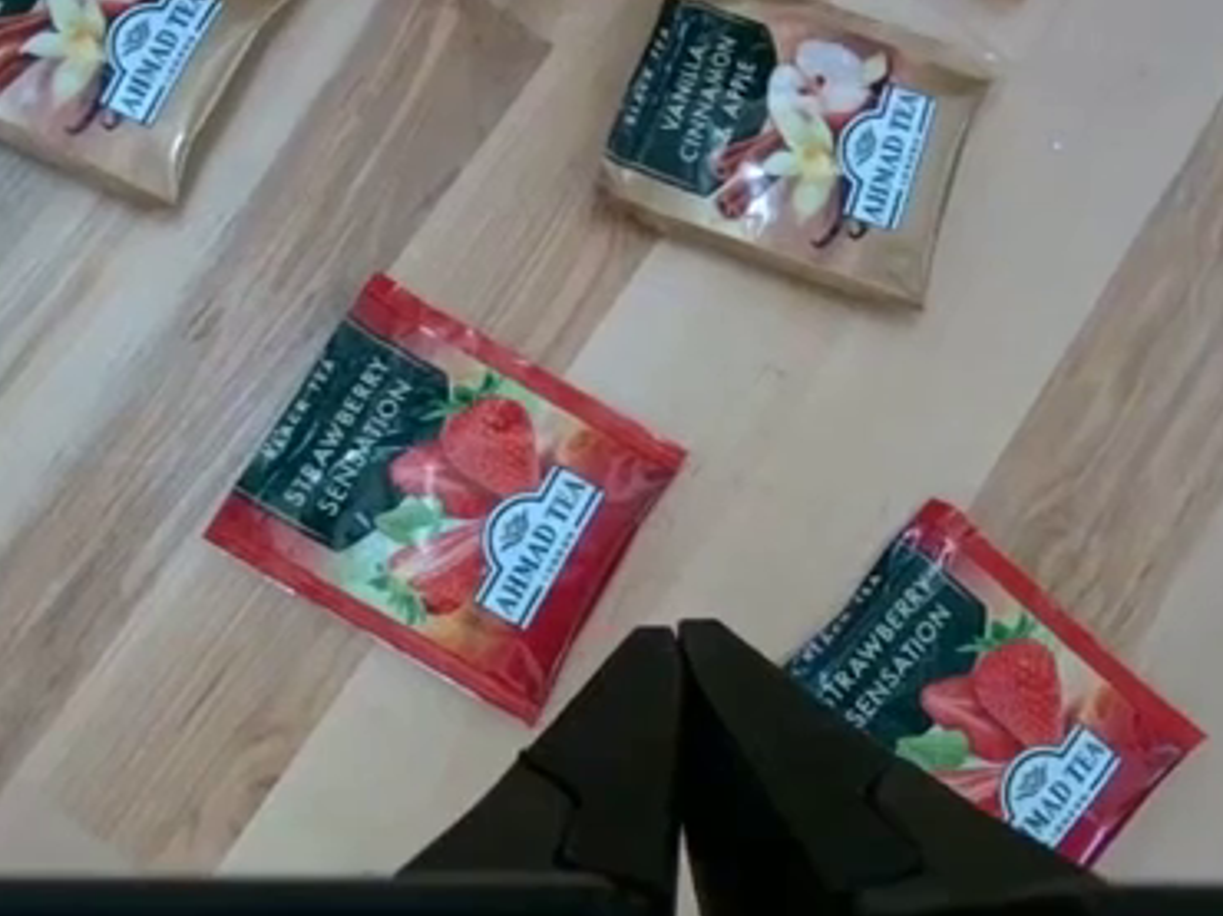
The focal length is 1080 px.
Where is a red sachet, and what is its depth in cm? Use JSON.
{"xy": [451, 484], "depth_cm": 22.0}
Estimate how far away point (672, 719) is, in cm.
8.3
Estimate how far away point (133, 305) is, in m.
0.224
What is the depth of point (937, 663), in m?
0.222
